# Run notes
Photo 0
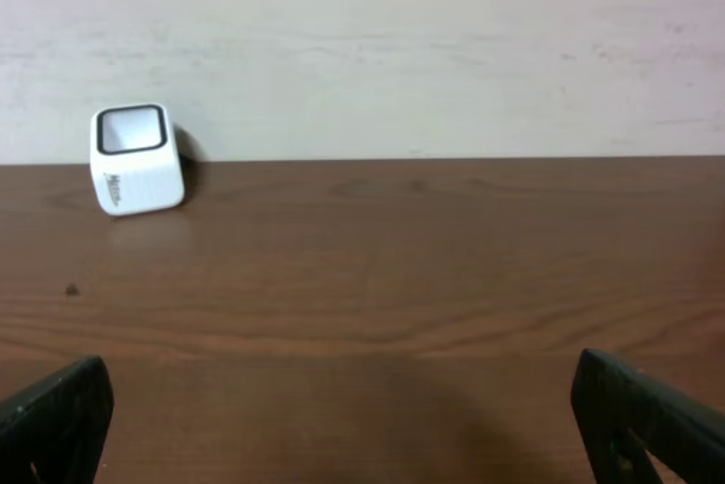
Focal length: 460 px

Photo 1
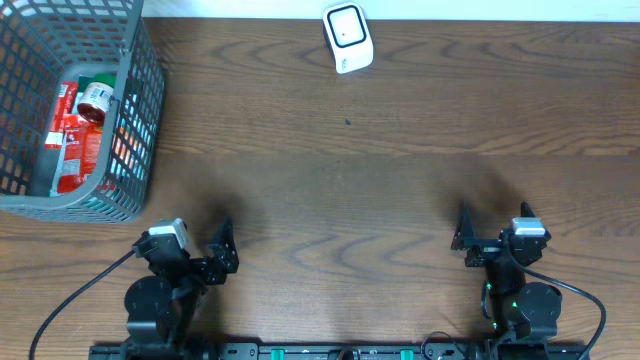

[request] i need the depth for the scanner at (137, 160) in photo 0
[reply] 0.475 metres.
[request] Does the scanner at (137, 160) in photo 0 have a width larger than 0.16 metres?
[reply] No.
